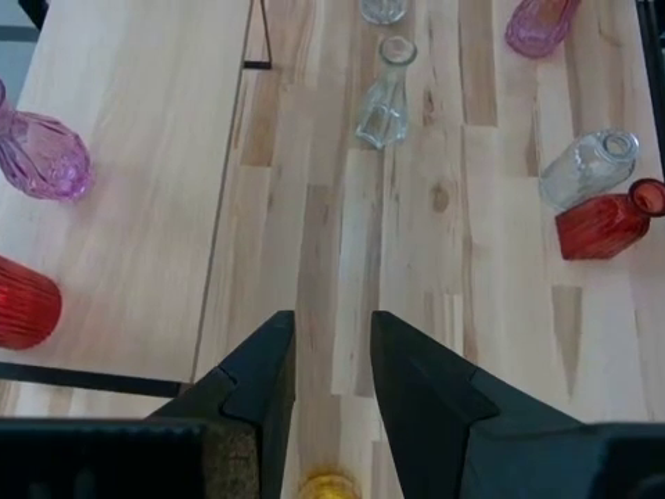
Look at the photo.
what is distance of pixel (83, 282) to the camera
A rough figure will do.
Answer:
33 centimetres, roughly.
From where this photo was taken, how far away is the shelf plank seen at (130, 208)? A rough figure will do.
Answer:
I'd say 35 centimetres.
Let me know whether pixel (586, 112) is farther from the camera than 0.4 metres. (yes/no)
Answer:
Yes.
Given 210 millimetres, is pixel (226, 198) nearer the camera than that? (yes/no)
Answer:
No.
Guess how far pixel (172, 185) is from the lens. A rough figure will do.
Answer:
About 36 centimetres from the camera.
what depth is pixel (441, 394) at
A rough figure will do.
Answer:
7 centimetres or so.
